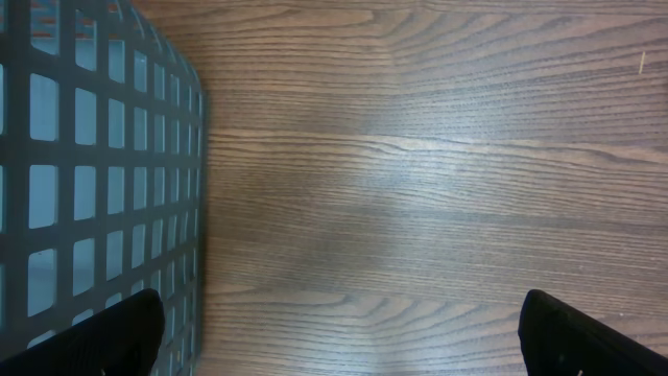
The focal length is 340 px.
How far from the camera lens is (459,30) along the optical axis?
329 mm

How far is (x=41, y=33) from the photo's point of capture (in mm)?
149

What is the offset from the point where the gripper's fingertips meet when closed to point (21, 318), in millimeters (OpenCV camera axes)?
(-133, 21, 48)

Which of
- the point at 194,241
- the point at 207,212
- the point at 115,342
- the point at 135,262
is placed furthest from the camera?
the point at 207,212

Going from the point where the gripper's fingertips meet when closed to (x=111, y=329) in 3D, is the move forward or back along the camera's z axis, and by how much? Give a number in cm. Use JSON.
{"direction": "back", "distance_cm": 2.1}

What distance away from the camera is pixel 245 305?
1.190ft

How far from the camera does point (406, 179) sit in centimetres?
34.0

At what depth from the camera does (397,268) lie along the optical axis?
0.346 meters

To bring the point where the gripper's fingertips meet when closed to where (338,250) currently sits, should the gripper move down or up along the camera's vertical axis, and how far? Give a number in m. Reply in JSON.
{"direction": "down", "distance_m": 0.029}

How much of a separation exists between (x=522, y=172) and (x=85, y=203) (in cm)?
35.1

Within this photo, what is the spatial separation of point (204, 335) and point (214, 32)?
32.4 centimetres

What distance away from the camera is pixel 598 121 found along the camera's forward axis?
12.65 inches

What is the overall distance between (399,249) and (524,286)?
5.08 inches

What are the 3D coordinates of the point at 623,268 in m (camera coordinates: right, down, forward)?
(0.280, 0.077, 0.326)

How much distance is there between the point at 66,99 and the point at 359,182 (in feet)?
0.793

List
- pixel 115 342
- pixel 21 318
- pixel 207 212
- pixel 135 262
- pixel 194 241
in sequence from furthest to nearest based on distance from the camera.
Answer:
pixel 207 212 → pixel 194 241 → pixel 135 262 → pixel 21 318 → pixel 115 342

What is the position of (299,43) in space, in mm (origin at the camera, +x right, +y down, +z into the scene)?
(-37, -148, 343)

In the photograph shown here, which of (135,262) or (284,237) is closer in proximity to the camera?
(135,262)

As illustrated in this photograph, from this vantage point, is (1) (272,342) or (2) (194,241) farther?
(1) (272,342)

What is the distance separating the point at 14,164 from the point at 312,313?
28.1 cm

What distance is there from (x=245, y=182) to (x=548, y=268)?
0.317 meters

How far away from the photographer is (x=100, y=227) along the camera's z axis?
0.192 m

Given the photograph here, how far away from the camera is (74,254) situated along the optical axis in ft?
0.565

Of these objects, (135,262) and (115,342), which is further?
(135,262)

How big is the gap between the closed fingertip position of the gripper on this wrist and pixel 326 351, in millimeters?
295

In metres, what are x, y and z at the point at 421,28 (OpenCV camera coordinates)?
(0.084, -0.158, 0.332)

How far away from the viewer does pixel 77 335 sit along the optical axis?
0.221ft
